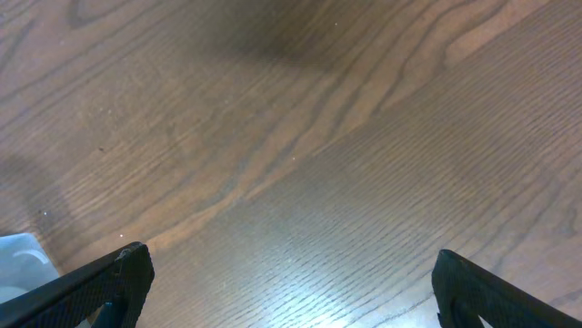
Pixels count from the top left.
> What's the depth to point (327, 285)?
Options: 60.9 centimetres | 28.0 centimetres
28.0 centimetres
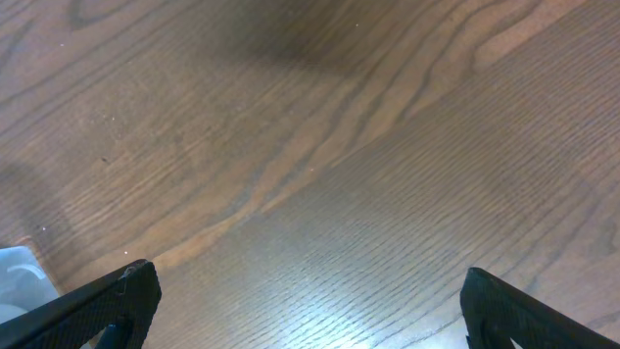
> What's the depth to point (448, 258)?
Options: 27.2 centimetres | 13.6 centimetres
27.2 centimetres
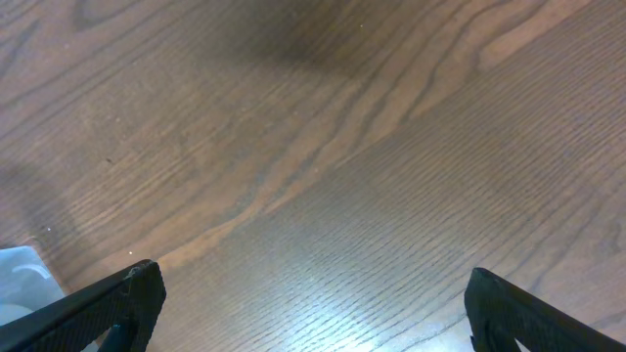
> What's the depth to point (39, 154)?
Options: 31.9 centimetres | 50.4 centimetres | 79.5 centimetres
31.9 centimetres
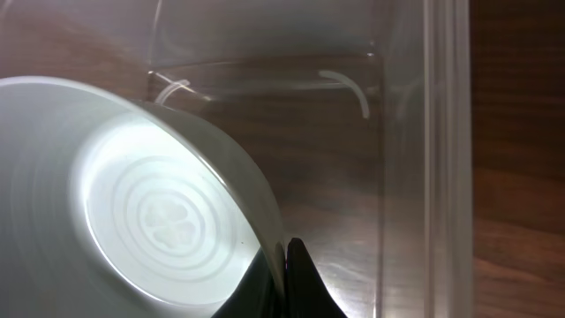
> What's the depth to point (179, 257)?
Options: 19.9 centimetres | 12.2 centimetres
12.2 centimetres
